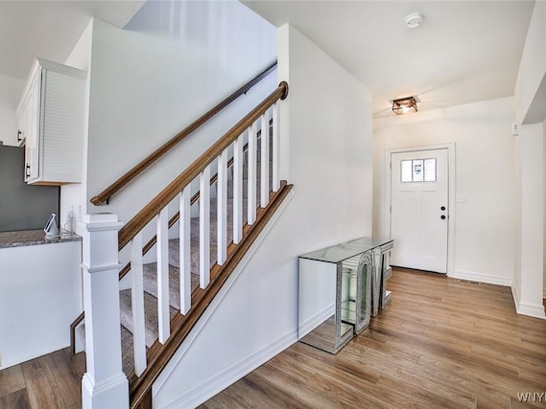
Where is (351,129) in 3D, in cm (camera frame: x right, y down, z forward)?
(90, -85, 326)

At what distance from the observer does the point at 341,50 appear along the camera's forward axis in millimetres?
2665

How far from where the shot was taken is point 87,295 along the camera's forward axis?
1217 millimetres

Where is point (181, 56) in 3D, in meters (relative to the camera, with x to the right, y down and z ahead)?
(-0.84, -1.37, 2.61)

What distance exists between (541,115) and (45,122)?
13.4ft

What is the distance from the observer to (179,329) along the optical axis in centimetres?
151

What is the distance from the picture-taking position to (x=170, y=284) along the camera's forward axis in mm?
1896

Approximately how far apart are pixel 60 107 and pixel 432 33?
9.76 feet

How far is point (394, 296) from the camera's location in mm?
3391

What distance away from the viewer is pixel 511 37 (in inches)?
93.5

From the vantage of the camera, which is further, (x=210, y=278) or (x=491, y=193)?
(x=491, y=193)

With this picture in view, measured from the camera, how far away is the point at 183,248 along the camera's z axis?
1.52 metres

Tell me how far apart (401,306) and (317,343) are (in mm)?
1280

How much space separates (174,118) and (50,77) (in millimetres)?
911

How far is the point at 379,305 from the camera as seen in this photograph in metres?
2.99

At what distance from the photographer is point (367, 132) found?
367 cm

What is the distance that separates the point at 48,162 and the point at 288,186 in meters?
1.82

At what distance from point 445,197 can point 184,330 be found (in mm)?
4131

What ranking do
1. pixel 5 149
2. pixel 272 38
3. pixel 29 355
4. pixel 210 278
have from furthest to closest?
1. pixel 272 38
2. pixel 5 149
3. pixel 29 355
4. pixel 210 278

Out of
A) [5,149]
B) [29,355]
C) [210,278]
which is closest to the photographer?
[210,278]

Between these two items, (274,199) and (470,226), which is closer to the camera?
(274,199)

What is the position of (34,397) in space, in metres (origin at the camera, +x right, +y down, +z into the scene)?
(-1.42, 1.15, 1.66)
